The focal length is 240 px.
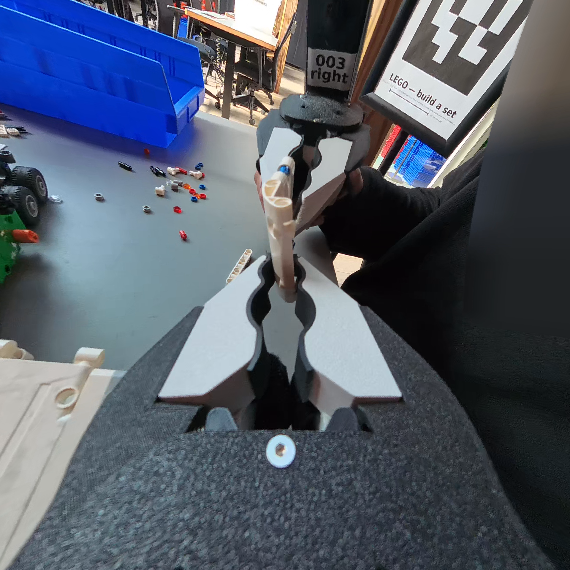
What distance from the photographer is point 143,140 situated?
354mm

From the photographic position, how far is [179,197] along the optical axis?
293 mm

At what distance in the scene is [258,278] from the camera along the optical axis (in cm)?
11.3

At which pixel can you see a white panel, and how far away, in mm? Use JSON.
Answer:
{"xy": [40, 416], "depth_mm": 83}

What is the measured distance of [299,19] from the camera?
479.3cm

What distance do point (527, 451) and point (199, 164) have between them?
45.0cm

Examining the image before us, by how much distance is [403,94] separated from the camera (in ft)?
1.629

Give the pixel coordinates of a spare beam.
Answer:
(239, 267)

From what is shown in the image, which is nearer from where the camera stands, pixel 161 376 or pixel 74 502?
pixel 74 502

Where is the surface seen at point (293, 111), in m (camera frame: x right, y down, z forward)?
(0.007, -0.146, 0.201)

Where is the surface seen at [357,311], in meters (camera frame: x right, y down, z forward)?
(0.028, 0.010, 0.092)

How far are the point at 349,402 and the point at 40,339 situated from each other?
19.6cm

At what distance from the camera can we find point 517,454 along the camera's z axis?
16.2cm

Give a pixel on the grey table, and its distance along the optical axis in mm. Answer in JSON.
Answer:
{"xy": [108, 277], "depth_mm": 195}

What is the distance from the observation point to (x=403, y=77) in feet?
1.597

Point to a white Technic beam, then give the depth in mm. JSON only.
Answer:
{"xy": [279, 213], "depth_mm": 93}

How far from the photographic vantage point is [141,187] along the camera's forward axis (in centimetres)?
28.4

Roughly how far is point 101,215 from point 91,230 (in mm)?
25

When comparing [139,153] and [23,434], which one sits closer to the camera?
[23,434]

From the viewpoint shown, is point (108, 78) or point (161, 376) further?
point (108, 78)
